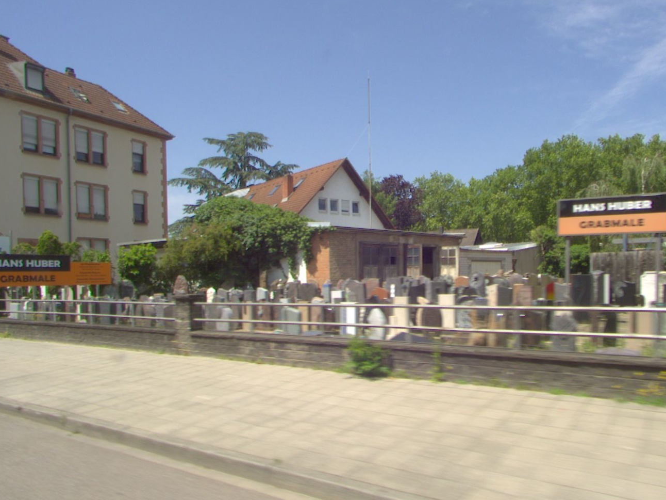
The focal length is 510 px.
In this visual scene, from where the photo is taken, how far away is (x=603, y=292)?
43.9 feet

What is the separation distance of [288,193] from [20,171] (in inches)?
871

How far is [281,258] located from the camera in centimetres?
2323

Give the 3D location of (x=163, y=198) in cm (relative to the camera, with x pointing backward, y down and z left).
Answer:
(-3782, -349, 1212)

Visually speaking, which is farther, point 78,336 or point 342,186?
point 342,186

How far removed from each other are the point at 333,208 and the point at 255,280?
24298 millimetres

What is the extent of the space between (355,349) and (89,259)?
16648 millimetres

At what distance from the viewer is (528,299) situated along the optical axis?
11424mm

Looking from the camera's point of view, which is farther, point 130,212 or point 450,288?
point 130,212

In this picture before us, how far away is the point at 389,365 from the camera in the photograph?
673 centimetres

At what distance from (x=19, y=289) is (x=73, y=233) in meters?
12.7

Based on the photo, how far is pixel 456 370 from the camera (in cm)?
614

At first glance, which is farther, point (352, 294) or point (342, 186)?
point (342, 186)

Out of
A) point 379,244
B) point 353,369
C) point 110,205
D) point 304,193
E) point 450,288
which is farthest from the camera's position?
point 304,193

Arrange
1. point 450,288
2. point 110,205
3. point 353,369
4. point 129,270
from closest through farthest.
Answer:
point 353,369
point 450,288
point 129,270
point 110,205

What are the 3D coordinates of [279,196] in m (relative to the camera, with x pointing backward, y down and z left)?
(-50.26, -4.94, 5.09)

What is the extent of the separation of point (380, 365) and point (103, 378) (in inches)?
158

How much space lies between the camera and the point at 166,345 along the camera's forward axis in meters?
9.60

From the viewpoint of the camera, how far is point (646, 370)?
493 centimetres

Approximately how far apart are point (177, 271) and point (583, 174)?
7223cm

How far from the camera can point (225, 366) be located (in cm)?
801

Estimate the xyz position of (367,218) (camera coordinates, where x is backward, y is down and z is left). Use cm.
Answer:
(-4856, -286, -334)

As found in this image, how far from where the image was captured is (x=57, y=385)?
7.31 metres
